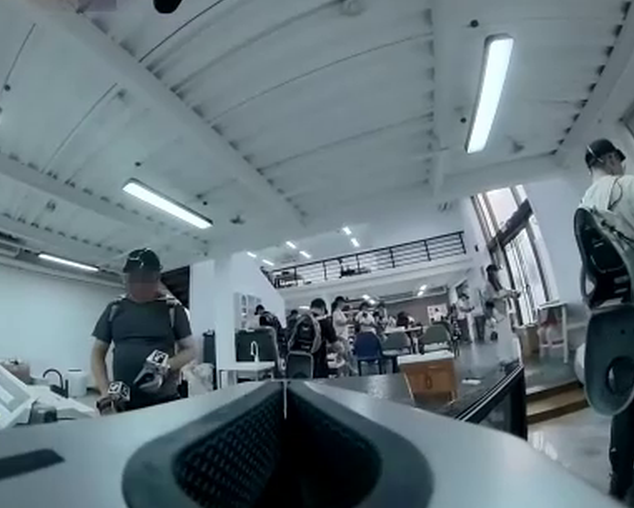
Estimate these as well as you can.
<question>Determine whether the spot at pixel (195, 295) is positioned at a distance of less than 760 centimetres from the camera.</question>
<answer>Yes</answer>
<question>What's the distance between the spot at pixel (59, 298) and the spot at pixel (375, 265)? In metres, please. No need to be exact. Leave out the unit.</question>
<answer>6.45</answer>
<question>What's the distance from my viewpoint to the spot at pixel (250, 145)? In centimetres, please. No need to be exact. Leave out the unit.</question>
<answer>225</answer>
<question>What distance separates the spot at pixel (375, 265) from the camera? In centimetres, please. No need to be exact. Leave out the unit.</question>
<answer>493</answer>
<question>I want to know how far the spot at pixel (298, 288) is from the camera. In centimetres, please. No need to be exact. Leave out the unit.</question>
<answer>507</answer>
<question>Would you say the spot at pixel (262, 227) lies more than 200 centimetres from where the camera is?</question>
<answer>Yes</answer>
